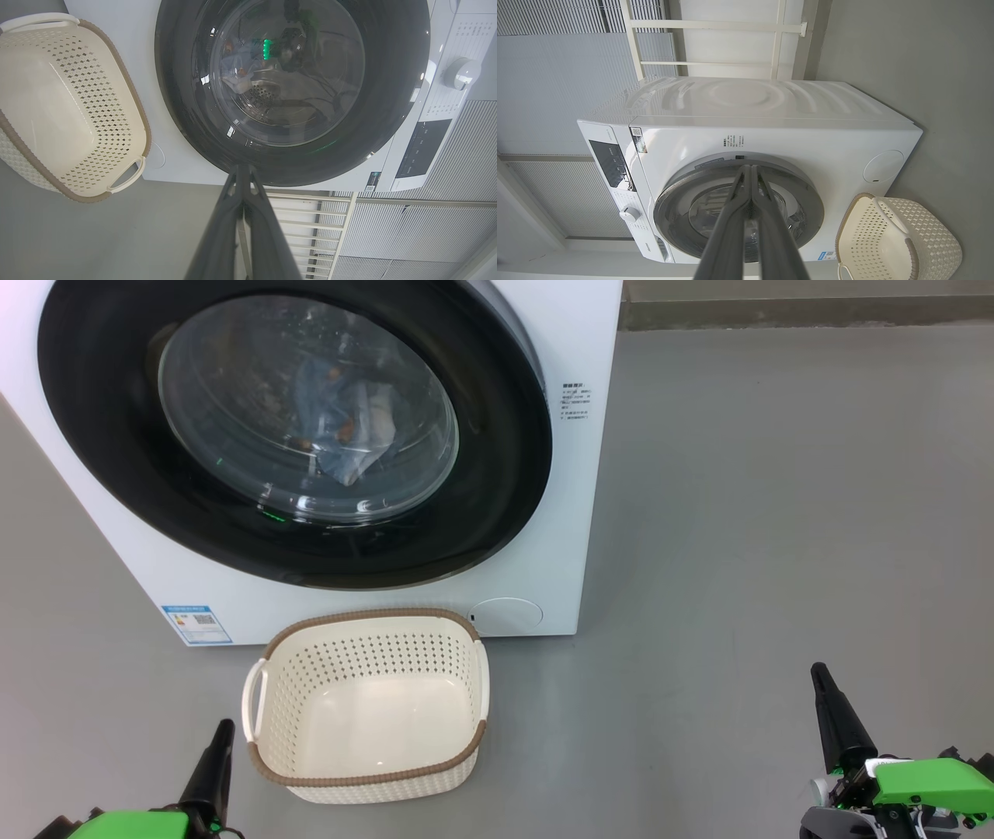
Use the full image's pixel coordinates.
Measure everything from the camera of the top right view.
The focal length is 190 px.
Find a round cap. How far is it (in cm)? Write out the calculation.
Pixel: (883, 166)
Edge pixels: (864, 177), (903, 156)
Size in the image = sqrt((903 - 864)**2 + (177 - 156)**2) = 44 px
True size ~ 10.2 cm
Depth = focal length * true size / size in the image = 190 * 10.2 / 44 = 44.0 cm
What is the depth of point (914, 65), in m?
0.45
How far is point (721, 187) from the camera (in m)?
0.45
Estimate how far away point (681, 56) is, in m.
1.06
